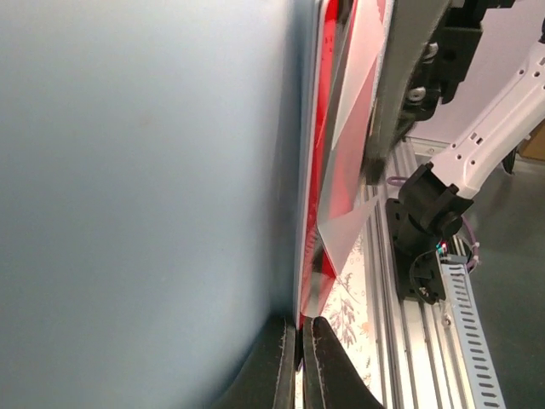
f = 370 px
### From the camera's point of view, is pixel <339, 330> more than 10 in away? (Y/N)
Y.

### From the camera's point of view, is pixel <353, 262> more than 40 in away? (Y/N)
N.

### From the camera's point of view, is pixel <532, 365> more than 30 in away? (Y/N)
N.

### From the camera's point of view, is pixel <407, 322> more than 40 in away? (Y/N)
N.

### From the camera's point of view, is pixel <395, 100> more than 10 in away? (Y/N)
N.

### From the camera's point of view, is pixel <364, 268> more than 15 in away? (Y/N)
Y.

